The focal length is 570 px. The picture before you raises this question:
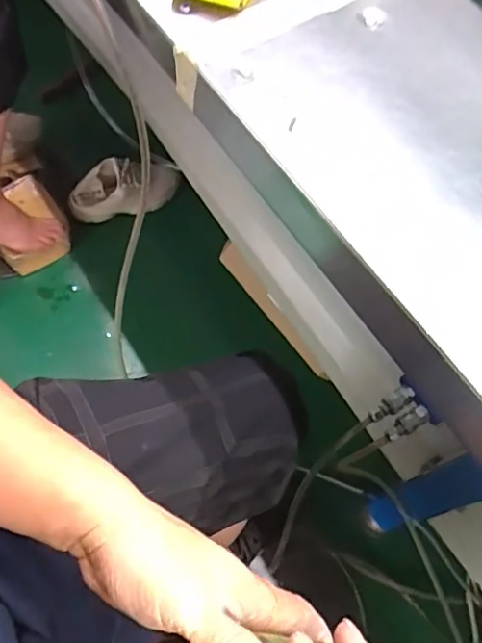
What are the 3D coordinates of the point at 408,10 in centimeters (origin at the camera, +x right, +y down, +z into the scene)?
(14.0, -26.1, 47.0)

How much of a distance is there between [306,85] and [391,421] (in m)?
0.403

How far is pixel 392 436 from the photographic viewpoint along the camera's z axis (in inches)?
26.20

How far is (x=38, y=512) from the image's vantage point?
30.1 centimetres

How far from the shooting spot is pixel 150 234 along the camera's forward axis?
119.4 cm

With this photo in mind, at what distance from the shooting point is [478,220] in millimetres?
391

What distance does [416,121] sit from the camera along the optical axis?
42.3 cm

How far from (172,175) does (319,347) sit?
18.55 inches

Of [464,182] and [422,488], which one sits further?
[422,488]

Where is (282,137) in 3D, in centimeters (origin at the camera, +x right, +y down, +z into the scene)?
(2.9, -13.1, 40.2)

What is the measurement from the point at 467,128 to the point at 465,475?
413 millimetres

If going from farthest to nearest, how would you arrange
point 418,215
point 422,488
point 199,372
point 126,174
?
point 126,174 → point 422,488 → point 199,372 → point 418,215

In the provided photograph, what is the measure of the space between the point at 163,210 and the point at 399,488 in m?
0.699

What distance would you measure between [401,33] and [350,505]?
77.8 cm

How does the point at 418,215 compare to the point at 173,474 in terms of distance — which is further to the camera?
the point at 173,474

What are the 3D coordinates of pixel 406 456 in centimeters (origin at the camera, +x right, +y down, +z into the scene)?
(22.5, 18.3, 78.1)

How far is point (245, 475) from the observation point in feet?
1.840

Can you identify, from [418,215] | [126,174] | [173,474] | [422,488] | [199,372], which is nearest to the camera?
[418,215]

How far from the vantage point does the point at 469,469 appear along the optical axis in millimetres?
653

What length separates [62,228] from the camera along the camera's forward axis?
109.8 centimetres

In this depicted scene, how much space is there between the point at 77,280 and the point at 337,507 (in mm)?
655

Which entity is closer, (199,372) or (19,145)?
(199,372)

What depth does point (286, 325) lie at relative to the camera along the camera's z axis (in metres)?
1.201
